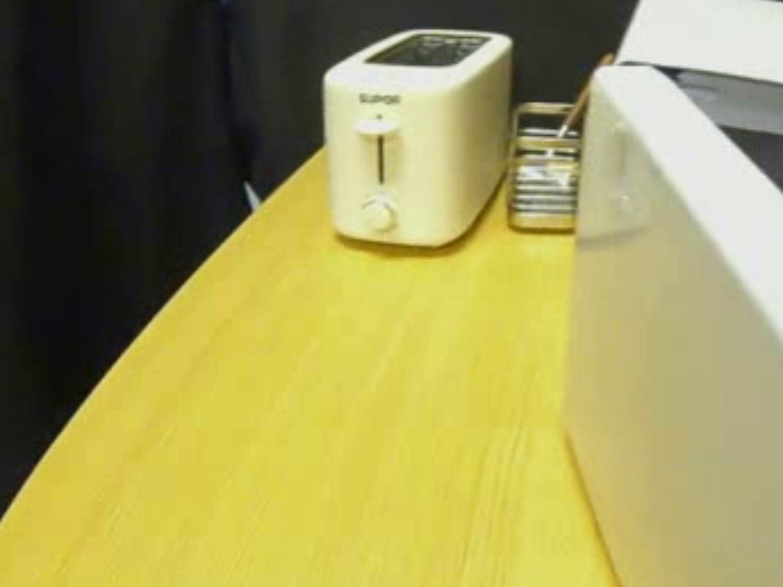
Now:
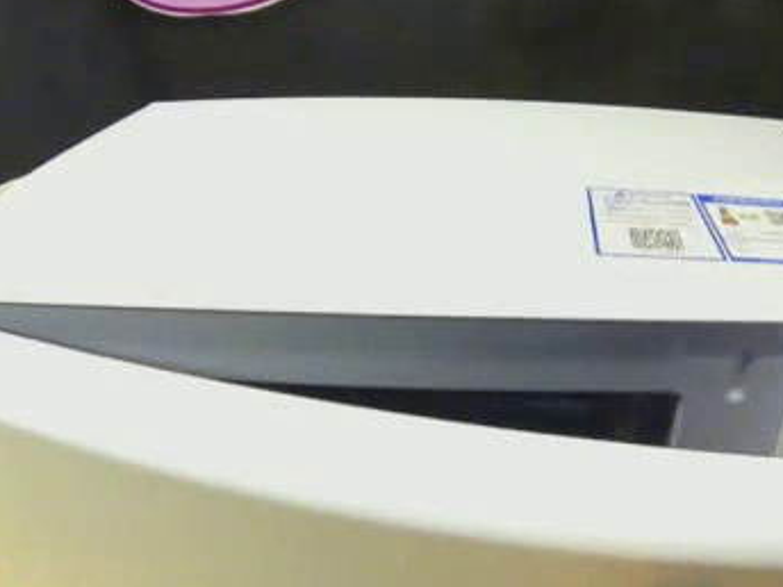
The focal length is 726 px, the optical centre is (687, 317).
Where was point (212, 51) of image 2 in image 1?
out of view
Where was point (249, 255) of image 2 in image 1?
out of view
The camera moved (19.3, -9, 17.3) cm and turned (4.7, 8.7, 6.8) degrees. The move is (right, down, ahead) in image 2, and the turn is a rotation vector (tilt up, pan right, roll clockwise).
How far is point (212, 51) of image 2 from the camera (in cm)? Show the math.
Same point in image 1: out of view, so can't triangulate
Depth by eye ≈ 49.1 cm
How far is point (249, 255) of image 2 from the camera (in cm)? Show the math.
Same point in image 1: out of view, so can't triangulate
Depth by eye ≈ 18.9 cm
